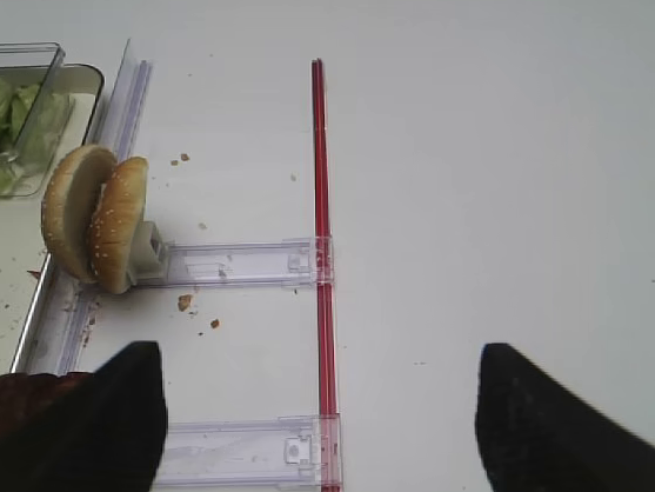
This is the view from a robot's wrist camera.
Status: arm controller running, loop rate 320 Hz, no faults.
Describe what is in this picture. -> A white work surface with clear plastic rails and a red strip, some bread bun pieces and crumbs on the left, a clear container of leafy greens in the upper left corner, and dark gripper fingers at the bottom.
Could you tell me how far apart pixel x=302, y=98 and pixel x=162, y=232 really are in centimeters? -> Best guess: 18 cm.
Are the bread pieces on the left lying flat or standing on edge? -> Standing on edge
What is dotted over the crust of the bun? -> Small pale seeds
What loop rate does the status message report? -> 320 Hz
